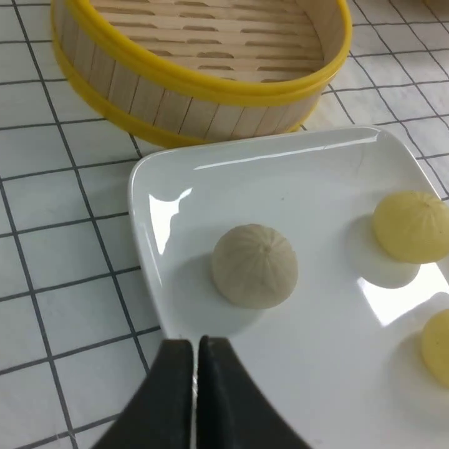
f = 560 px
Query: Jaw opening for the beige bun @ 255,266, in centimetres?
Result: 5.0 centimetres
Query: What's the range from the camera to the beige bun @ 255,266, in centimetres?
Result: 31.3 centimetres
